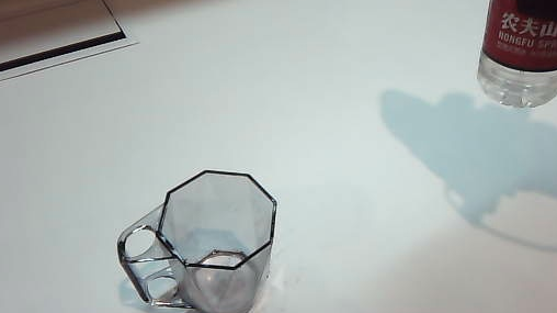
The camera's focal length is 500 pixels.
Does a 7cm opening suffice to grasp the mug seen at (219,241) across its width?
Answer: no
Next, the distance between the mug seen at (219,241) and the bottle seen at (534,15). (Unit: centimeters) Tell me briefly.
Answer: Close to 29.0cm.
